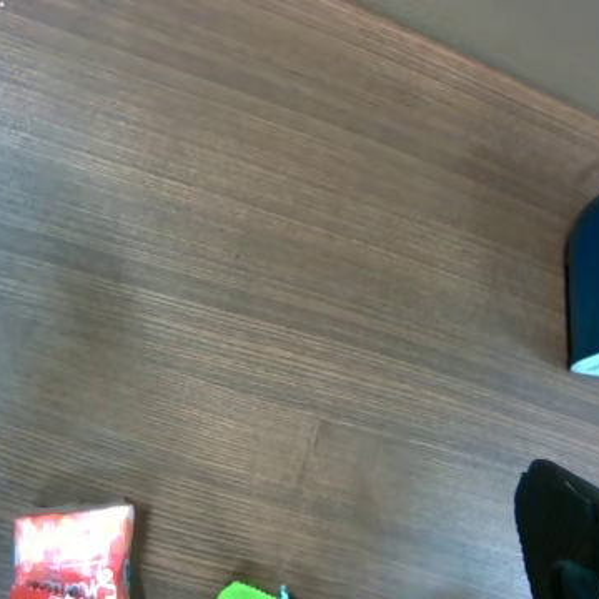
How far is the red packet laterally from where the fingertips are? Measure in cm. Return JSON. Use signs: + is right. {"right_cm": -7.7}
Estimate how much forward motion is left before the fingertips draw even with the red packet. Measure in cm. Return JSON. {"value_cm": 9.5}
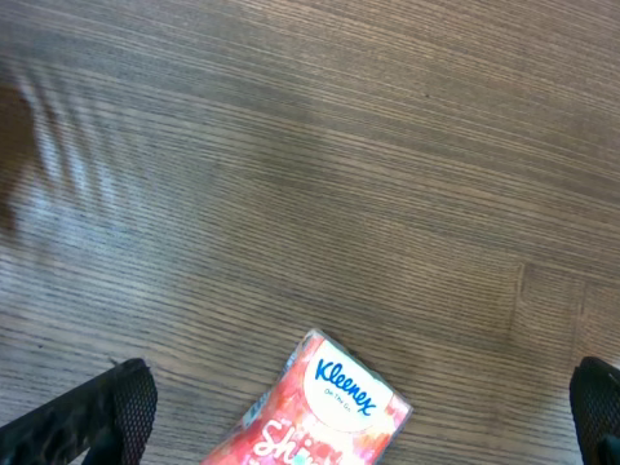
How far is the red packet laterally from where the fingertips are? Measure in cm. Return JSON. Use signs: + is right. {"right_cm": -1.3}
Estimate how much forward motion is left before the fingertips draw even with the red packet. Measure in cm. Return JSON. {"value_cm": 4.2}
